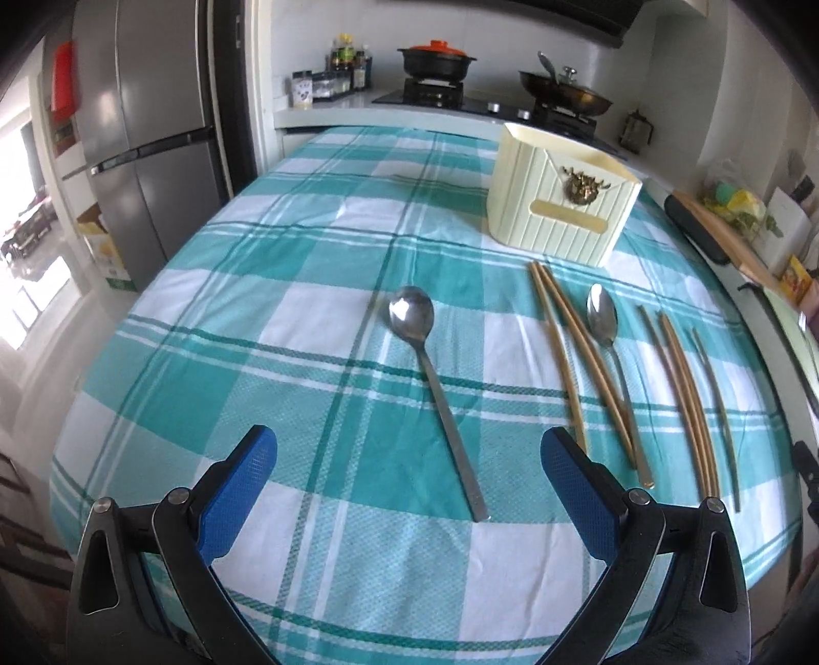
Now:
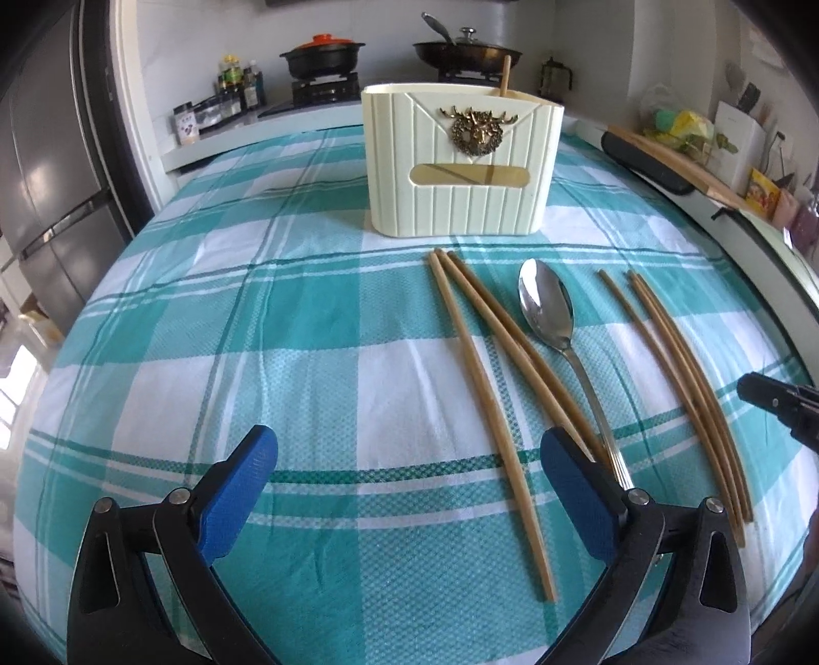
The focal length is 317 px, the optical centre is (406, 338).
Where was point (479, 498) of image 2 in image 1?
[553, 413]
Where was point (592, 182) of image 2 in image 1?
[649, 238]
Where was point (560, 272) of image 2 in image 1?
[613, 299]
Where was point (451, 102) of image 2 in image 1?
[571, 164]
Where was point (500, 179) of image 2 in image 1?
[587, 224]
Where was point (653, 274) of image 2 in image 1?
[677, 318]
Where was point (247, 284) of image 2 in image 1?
[395, 247]
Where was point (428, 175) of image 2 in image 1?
[542, 209]
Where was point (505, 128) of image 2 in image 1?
[601, 191]
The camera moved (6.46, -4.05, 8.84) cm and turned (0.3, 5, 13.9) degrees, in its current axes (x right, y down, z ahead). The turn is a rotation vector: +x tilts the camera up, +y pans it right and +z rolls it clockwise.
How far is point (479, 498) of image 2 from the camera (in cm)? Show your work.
Same point in image 1: (553, 413)
Lens distortion: too large to triangulate
Depth ≈ 12.5 cm
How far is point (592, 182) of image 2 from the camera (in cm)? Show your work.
Same point in image 1: (649, 238)
Lens distortion: too large to triangulate
Depth ≈ 37.0 cm
